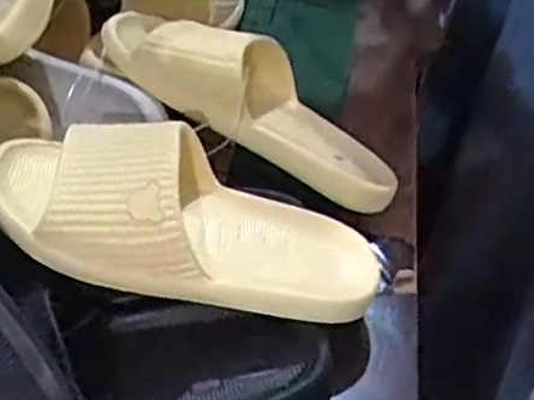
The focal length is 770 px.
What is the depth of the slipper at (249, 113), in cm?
57.2
